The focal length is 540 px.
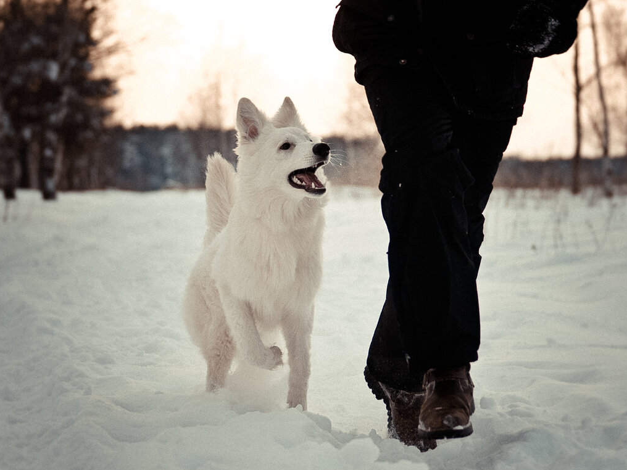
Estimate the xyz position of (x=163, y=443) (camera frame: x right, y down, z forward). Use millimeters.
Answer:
(-486, 679, 1779)

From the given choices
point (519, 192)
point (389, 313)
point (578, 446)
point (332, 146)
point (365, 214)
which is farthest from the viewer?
point (519, 192)

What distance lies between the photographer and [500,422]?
6.56ft

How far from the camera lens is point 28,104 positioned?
69.9ft

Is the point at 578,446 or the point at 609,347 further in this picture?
the point at 609,347

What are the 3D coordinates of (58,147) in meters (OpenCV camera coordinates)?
(-12.34, -4.26, 26.64)

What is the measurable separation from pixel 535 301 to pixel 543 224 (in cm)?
533

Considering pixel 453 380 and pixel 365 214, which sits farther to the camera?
pixel 365 214

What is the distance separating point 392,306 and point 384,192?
0.47 meters

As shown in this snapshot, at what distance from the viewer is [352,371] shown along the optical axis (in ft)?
10.7

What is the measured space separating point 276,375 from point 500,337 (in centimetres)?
157

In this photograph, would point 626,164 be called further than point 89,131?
Yes

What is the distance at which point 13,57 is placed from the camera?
57.1 ft

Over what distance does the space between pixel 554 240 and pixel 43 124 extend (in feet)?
56.8

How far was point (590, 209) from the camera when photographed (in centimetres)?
1179

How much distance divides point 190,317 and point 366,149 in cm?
2054

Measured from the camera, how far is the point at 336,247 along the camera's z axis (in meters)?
8.57

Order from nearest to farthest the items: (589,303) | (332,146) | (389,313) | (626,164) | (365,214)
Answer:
(389,313) < (332,146) < (589,303) < (365,214) < (626,164)

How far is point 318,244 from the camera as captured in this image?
109 inches

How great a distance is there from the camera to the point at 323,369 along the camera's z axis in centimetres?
338

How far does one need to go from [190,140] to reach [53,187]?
73.2 ft

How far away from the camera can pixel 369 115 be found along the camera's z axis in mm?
22843

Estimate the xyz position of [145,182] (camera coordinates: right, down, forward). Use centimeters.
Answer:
(-1628, -513, 5329)
